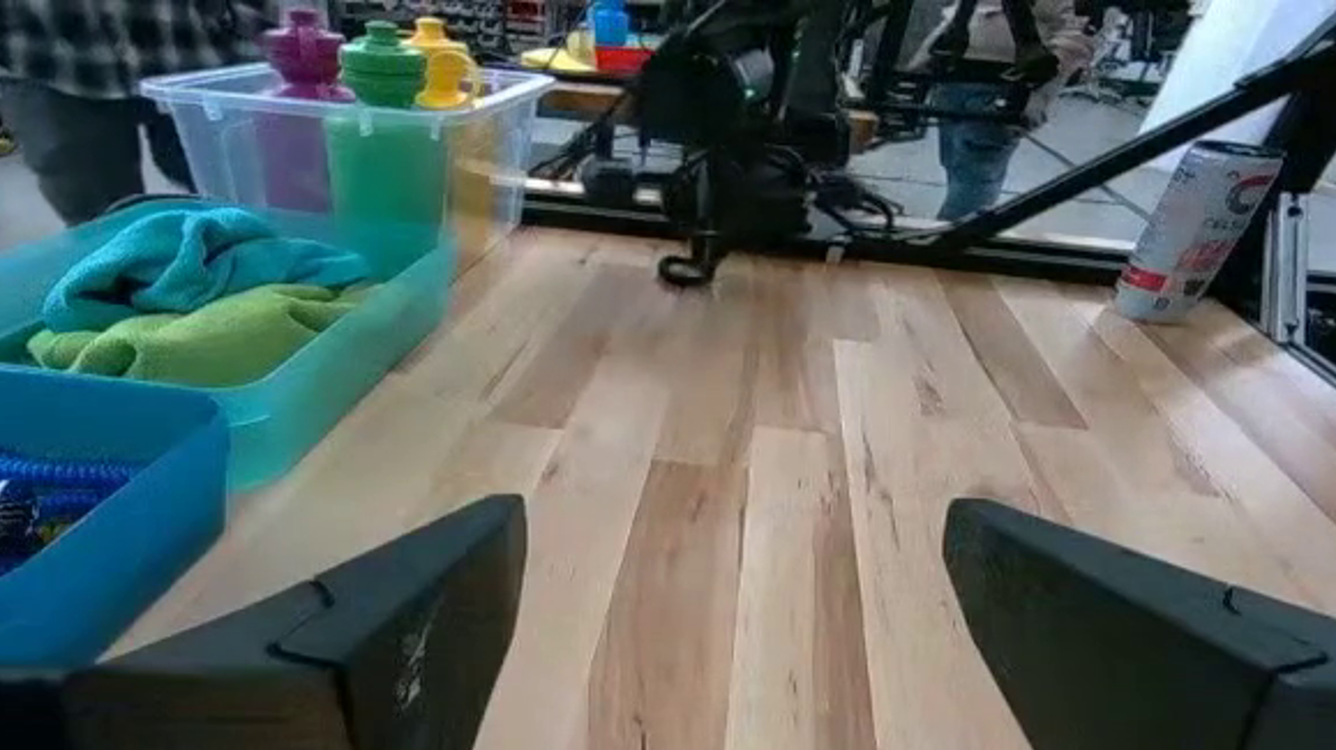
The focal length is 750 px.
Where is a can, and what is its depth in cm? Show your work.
Pixel: (1228, 171)
Opposite edges: (1156, 206), (1232, 251)
Apparent size = √((1232 - 1156)² + (251 - 206)²) = 88 px
Actual size ≈ 8.1 cm
Distance = focal length · actual size / apparent size = 750 · 8.1 / 88 = 69.0 cm
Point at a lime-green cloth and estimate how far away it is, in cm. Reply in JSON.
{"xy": [213, 347], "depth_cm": 40.1}
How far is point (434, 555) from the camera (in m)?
0.08
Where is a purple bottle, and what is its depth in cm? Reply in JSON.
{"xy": [298, 47], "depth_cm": 57.8}
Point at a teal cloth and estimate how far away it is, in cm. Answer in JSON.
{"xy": [192, 255], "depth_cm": 44.7}
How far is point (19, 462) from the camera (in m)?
0.33
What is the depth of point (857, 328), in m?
0.62
